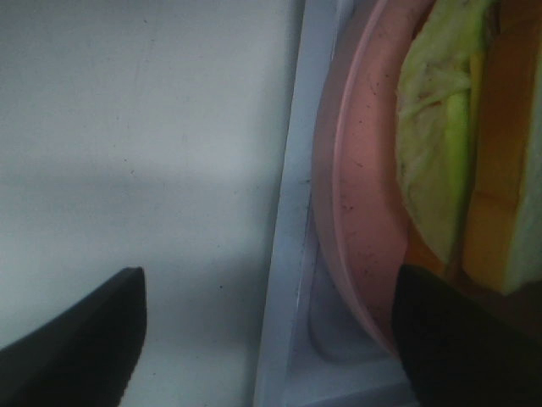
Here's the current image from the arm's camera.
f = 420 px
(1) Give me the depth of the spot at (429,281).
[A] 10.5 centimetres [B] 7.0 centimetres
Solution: A
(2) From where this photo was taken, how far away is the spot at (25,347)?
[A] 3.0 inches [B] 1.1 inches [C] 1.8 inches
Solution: A
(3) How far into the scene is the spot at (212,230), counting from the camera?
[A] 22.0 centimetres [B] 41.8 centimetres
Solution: A
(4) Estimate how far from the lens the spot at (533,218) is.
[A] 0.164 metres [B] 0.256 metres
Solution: A
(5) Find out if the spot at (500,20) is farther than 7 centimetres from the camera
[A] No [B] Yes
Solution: B
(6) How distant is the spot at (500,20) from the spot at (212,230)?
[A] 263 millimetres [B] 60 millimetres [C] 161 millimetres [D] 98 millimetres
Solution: C
